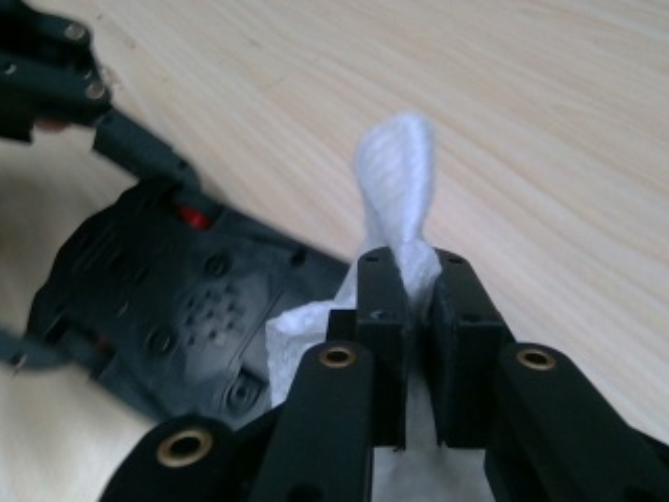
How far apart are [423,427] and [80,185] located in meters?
0.211

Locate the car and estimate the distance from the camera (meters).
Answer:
[172,314], 0.144 meters

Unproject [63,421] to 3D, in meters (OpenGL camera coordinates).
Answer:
(-0.091, -0.058, -0.159)

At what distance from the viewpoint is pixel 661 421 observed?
0.449 ft

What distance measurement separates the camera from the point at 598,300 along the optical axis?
0.535ft

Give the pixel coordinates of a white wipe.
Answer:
[396,183]

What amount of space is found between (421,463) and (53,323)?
0.394ft

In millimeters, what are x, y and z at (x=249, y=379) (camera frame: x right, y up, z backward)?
(-22, -34, -120)

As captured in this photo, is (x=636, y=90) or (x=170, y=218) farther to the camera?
(x=636, y=90)

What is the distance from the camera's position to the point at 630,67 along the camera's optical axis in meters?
0.240

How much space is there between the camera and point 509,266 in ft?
0.575

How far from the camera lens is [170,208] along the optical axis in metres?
0.162

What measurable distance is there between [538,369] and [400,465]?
0.113ft

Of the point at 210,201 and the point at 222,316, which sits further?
the point at 210,201

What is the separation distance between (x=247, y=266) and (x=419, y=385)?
74 millimetres

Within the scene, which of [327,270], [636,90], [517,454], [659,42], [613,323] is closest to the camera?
[517,454]

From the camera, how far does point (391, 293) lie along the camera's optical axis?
81 mm

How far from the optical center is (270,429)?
0.064 m

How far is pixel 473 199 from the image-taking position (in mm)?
197
